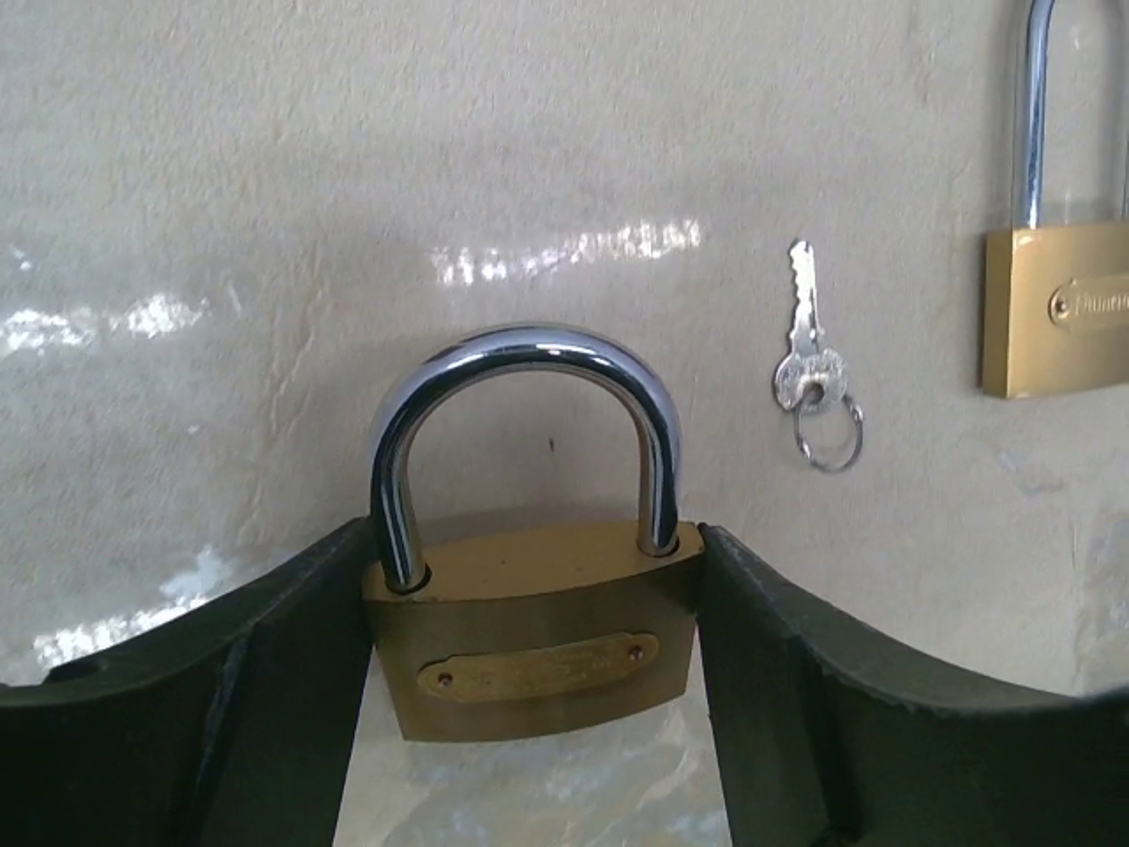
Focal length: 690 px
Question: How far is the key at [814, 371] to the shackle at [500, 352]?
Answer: approx 10.3 cm

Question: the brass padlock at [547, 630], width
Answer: About 5.4 cm, judging by the image.

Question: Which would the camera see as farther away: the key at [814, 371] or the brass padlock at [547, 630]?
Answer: It's the key.

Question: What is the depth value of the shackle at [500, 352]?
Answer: Depth: 10.7 cm.

